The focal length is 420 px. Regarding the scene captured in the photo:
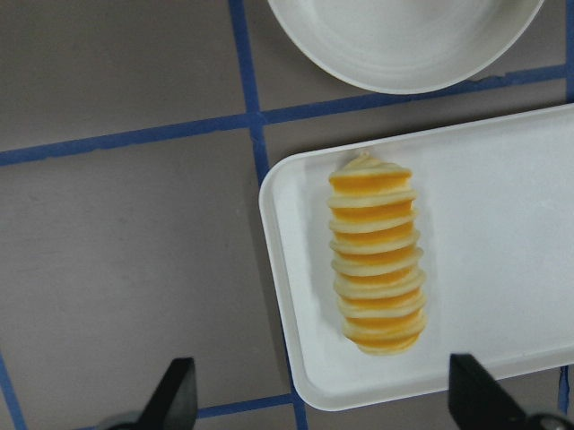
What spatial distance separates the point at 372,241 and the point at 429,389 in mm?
164

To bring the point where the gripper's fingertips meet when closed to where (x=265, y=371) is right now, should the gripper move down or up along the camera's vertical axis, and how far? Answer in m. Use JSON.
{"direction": "down", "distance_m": 0.076}

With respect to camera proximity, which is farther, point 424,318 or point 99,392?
point 99,392

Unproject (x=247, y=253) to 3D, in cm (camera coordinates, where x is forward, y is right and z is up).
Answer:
(32.9, -3.2, -3.1)

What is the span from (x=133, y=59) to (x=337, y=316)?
24.9cm

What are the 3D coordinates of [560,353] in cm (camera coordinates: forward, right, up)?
(36.4, 23.9, -12.2)

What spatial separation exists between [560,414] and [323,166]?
32.6cm

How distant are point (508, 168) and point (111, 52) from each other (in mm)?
304

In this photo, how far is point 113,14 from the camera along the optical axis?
281 millimetres

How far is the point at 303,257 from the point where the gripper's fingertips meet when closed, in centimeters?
17.2

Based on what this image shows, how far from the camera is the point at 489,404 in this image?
116mm

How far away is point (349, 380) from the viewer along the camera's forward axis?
361 millimetres

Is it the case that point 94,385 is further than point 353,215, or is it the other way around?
point 94,385

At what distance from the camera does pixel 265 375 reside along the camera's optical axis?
35.7 cm

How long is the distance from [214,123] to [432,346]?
0.26m

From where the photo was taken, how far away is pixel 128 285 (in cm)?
32.9

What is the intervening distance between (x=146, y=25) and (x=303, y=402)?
32.4cm

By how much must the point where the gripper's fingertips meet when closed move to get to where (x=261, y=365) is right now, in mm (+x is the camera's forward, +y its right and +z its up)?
(194, -35, -71)

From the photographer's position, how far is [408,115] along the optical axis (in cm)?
31.0

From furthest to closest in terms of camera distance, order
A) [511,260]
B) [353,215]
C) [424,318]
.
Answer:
[511,260], [424,318], [353,215]

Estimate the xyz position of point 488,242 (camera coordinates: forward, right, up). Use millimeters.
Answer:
(336, 161, -22)

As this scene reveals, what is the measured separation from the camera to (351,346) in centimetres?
35.2

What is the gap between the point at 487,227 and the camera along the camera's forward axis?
0.33 m

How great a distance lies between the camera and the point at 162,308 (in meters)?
0.34

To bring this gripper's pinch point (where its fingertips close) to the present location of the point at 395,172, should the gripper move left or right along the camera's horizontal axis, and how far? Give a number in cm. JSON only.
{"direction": "right", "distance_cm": 6.1}

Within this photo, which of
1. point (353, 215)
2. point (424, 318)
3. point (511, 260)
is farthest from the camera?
point (511, 260)
